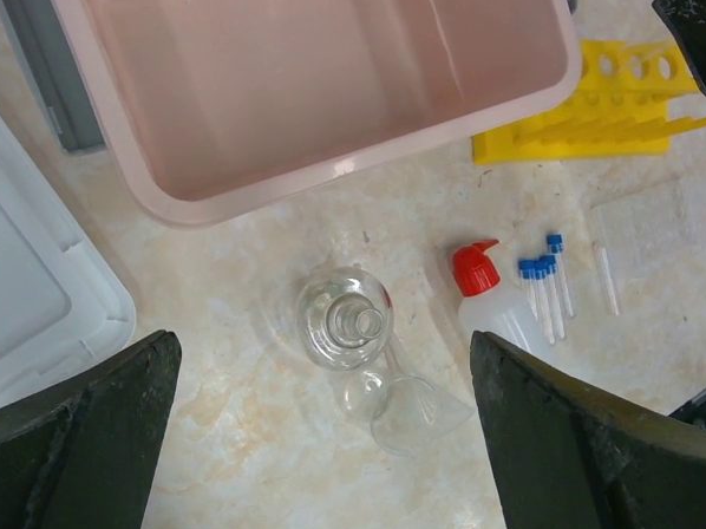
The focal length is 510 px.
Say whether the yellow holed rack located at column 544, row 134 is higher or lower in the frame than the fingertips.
Higher.
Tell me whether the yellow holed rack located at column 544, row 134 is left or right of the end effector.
Right.
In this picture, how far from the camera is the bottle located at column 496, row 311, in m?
0.421 meters.
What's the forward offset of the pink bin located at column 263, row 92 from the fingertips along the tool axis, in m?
0.292 meters.
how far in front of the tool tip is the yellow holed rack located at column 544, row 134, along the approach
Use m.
0.317 meters.
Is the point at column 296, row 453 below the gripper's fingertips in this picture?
Yes.
